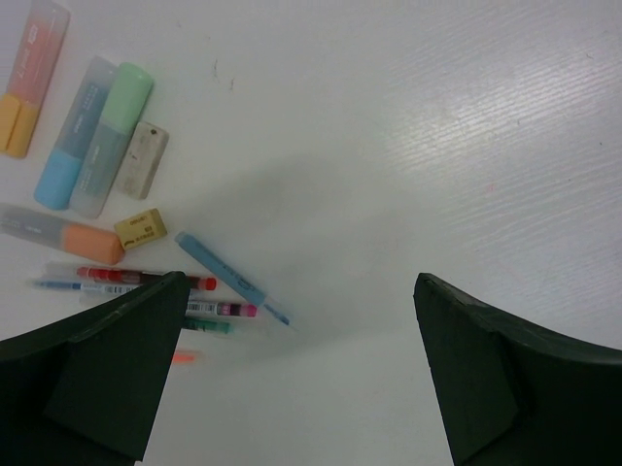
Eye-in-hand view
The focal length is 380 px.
### For the orange highlighter @ (49, 18), what's the left/right correction for the gripper?
Left by 7.1 in.

### The orange highlighter @ (49, 18): how far in front of the fingers, along the direction the hand points?
8.2 in.

